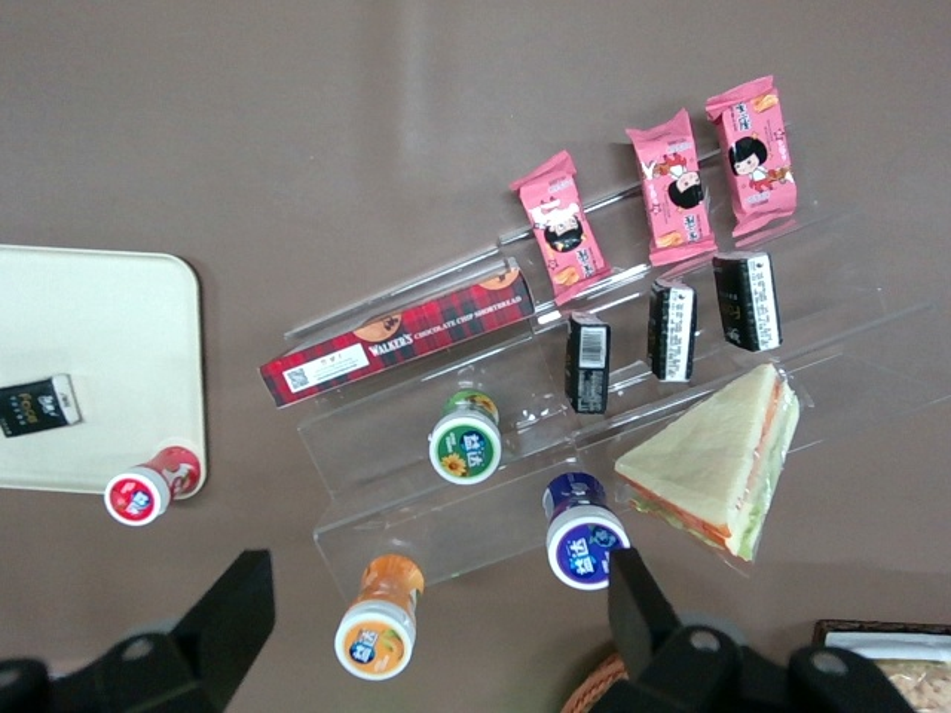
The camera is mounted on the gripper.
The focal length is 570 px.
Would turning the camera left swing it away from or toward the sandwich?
away from
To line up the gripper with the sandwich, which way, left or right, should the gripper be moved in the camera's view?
right
